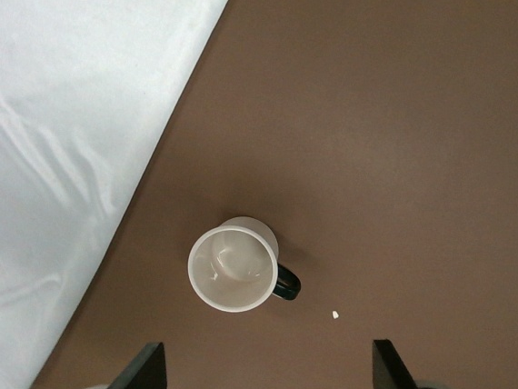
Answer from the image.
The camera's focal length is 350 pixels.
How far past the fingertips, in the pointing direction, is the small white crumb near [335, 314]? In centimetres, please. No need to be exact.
That'd be 29 centimeters.

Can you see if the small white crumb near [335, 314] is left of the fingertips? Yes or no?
no

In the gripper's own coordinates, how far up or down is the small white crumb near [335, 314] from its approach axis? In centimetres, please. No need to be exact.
Go 10 centimeters down.

